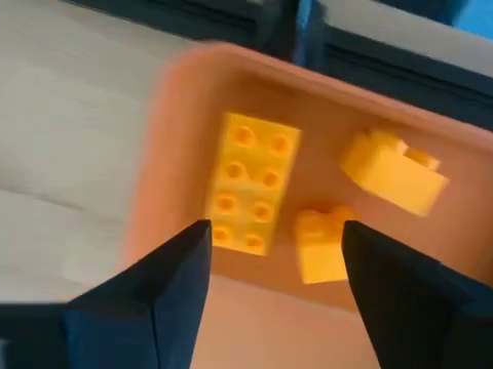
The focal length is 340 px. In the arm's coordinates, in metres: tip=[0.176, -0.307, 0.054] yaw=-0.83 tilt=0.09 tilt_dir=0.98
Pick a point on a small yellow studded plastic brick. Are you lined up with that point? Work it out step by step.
Small yellow studded plastic brick: pixel (318, 227)
Going straight down, the gripper lands at: (273, 202)
Offset right in the picture ≈ 0.023 m
Offset up in the picture ≈ -0.015 m
Picture right, in the arm's axes = (cos(yaw), sin(yaw)) = (cos(-0.83), sin(-0.83)) = (0.675, -0.738)
Picture up, in the arm's axes = (-sin(yaw), cos(yaw)) = (0.738, 0.675)
Move = offset right · picture right + offset up · picture up = 0.023 · (0.675, -0.738) + (-0.015) · (0.738, 0.675) = (0.004, -0.027) m
Target = tip + move = (0.176, -0.307) + (0.004, -0.027) = (0.180, -0.334) m
Length of the move = √(0.004² + (-0.027)²) = 0.027 m
Lined up (within 0.02 m)? 0.027 ≥ 0.02, so no
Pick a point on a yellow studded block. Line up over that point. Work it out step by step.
Yellow studded block: pixel (259, 142)
Going straight down, the gripper lands at: (273, 202)
Offset right in the picture ≈ -0.006 m
Offset up in the picture ≈ 0.026 m
Picture right, in the arm's axes = (cos(yaw), sin(yaw)) = (cos(-0.83), sin(-0.83)) = (0.675, -0.738)
Picture up, in the arm's axes = (-sin(yaw), cos(yaw)) = (0.738, 0.675)
Move = offset right · picture right + offset up · picture up = -0.006 · (0.675, -0.738) + 0.026 · (0.738, 0.675) = (0.015, 0.022) m
Target = tip + move = (0.176, -0.307) + (0.015, 0.022) = (0.191, -0.285) m
Length of the move = √(0.015² + 0.022²) = 0.027 m
Lined up to begin with (within 0.02 m)? 0.027 ≥ 0.02, so no
